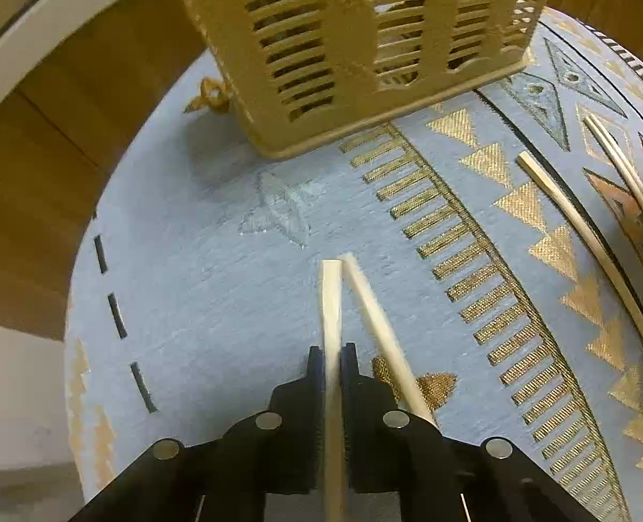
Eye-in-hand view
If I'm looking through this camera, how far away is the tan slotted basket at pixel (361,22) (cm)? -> 9.3 cm
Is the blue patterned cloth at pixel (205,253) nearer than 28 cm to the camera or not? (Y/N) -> Y
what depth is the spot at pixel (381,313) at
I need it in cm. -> 12.8 cm
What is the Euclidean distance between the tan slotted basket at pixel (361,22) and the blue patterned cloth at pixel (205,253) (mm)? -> 117 mm
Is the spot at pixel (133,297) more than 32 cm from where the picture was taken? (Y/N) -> N
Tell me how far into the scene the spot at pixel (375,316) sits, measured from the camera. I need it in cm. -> 12.8 cm
